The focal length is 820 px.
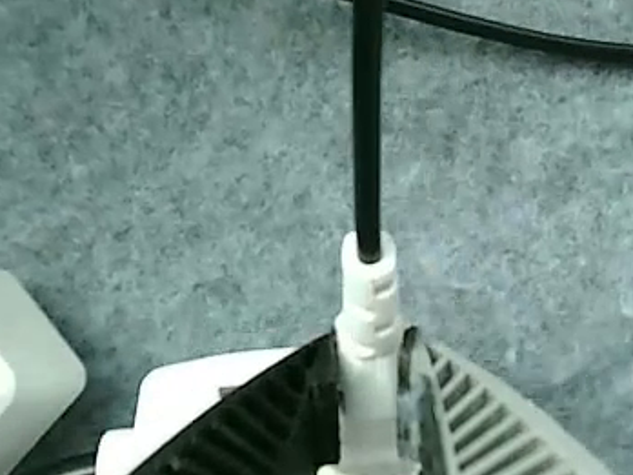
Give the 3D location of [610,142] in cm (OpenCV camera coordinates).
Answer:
(4.9, -1.6, 13.5)

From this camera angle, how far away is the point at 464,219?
0.140m

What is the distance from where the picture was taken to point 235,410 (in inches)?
4.22

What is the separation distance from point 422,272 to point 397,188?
0.015 meters

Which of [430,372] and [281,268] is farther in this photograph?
[281,268]

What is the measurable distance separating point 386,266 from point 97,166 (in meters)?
0.070

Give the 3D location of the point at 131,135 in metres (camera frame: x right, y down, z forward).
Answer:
(-0.034, -0.019, 0.156)

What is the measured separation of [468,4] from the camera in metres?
0.137

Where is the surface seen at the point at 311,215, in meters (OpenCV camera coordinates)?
(-0.001, -0.004, 0.153)

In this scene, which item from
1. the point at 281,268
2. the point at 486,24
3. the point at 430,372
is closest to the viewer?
the point at 430,372

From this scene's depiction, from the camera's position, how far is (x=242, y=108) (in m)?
0.152

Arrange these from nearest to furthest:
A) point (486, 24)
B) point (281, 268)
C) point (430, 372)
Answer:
1. point (430, 372)
2. point (486, 24)
3. point (281, 268)

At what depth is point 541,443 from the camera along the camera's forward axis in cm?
9.9

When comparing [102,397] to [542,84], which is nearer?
[542,84]

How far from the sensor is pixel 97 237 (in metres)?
0.160

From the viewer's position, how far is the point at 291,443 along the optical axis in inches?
4.15

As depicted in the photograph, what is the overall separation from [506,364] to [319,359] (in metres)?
0.041

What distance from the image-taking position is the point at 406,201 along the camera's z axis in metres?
0.142

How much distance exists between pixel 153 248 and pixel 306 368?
5.4 centimetres

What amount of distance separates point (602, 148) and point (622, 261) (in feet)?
0.064

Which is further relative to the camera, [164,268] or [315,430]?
[164,268]

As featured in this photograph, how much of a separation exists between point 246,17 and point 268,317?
0.055 metres

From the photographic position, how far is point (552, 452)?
0.318ft
